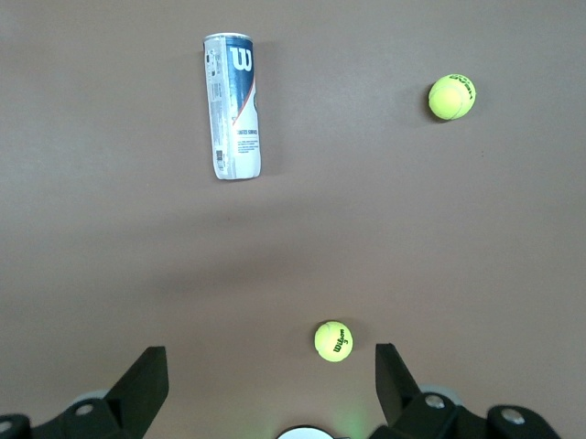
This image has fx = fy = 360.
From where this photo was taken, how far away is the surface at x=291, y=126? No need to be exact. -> 595 millimeters.
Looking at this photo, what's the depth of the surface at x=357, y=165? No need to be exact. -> 605 millimeters.
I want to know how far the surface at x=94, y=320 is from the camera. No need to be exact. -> 676 millimeters.
